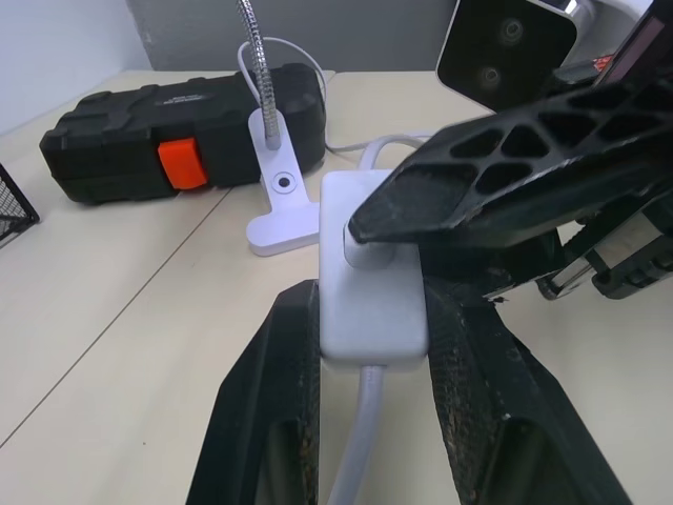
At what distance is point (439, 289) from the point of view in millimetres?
80

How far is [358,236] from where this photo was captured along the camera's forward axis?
0.259ft

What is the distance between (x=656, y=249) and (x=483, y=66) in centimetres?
8.5

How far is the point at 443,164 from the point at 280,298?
4.1 centimetres

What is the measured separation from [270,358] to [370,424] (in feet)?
0.096

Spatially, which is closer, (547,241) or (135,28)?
(547,241)

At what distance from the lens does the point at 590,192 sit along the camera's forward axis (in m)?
0.073

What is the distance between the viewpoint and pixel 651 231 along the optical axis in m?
0.092

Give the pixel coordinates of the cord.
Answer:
(359, 442)

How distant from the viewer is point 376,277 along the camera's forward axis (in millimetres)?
88

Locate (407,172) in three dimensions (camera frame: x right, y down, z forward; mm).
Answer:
(14, -16, 82)

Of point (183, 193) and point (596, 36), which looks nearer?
point (596, 36)

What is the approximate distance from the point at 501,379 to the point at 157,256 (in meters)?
0.327

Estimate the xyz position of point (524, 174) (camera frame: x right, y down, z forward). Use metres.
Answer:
(0.032, -0.014, 0.072)

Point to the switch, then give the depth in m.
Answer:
(370, 300), 0.087 m

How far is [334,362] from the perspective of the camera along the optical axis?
0.281 feet

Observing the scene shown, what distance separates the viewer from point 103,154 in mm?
372

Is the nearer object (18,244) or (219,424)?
(219,424)

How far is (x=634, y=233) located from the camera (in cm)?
9.7
